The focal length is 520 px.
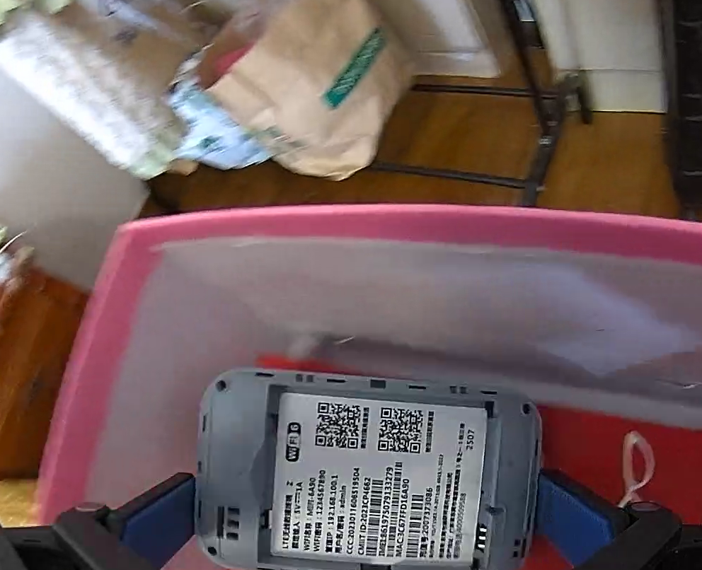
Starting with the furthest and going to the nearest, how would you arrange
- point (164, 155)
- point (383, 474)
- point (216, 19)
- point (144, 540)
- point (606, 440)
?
point (216, 19), point (164, 155), point (606, 440), point (383, 474), point (144, 540)

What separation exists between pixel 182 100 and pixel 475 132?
581 mm

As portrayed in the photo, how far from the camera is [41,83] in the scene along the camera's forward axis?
61.2 cm

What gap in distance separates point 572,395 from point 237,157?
1081mm

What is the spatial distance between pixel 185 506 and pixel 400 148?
1.086 meters

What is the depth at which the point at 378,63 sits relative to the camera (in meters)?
0.927

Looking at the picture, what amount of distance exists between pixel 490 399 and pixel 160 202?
1.431m

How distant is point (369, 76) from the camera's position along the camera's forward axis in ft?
3.010

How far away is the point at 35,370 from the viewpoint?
0.838 m

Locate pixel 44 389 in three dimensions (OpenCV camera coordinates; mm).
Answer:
(-581, 177, 861)

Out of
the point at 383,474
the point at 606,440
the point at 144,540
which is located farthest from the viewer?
the point at 606,440

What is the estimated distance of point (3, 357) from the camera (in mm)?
777

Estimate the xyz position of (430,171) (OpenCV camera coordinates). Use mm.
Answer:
(160, -235, 1054)

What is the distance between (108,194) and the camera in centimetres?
131.8

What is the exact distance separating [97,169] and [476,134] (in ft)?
3.135

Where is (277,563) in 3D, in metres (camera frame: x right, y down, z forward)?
(-0.017, 0.061, 0.105)

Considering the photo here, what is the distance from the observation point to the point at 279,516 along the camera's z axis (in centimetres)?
10.8

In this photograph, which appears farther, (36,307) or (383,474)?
(36,307)

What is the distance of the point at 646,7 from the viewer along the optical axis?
2.321 ft

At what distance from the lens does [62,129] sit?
3.798 feet

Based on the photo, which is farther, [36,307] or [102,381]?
[36,307]
